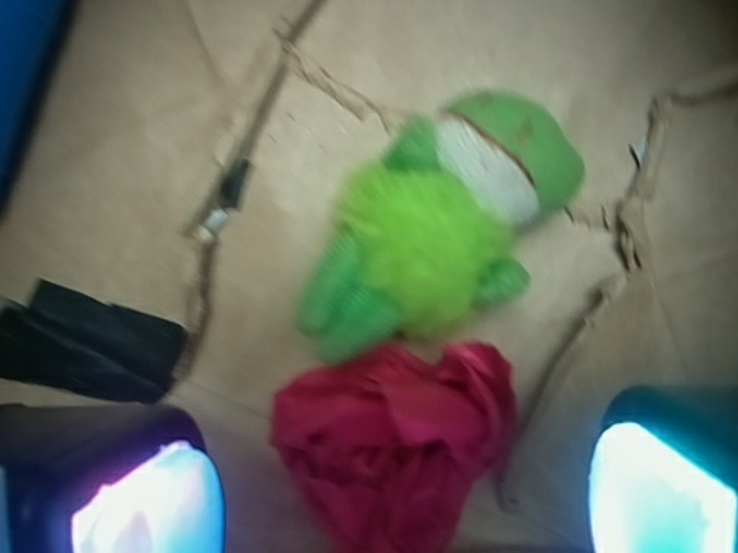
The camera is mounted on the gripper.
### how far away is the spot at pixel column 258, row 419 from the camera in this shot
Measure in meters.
0.142

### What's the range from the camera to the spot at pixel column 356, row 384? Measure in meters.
0.111

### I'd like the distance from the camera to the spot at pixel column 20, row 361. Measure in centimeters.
14.1

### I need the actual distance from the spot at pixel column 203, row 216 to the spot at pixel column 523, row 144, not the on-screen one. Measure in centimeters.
8.5

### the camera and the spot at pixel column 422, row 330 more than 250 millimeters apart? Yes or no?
No.

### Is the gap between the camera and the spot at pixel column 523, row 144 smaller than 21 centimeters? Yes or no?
Yes.

